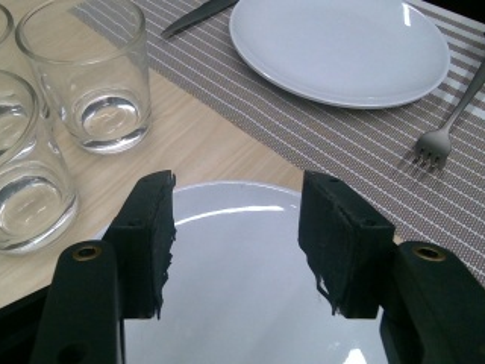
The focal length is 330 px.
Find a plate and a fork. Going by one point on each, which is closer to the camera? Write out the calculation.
Plate: pixel (353, 53), depth ≈ 31.1 cm
Fork: pixel (432, 149), depth ≈ 25.4 cm
Compare the depths: 25.4 < 31.1
Closer: fork
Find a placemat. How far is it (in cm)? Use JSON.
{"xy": [459, 208], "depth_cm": 22.6}
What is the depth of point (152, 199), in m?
0.09
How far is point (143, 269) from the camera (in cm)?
7.6
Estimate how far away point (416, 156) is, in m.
0.25
